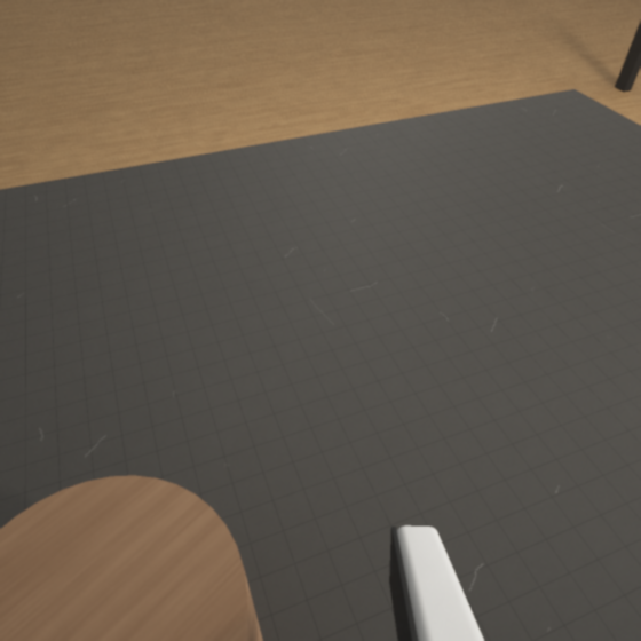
Prompt: Estimate how much forward motion is left before the fingertips draw level with the point at 86,477.
1: 2.5 inches
2: 9.2 inches
3: 17.9 inches
4: 4.8 inches
Response: 1

Prompt: How far does the point at 520,276 sit to either side of the jaws?
1: right: 4.6 inches
2: left: 4.6 inches
Response: 1

Prompt: I'm aiming for the point at 86,477: left or right from here?
1: left
2: right
Response: 1

Prompt: Relative to the gripper, how far over to the left or right is the point at 446,458?
1: right: 2.8 inches
2: left: 2.8 inches
Response: 1

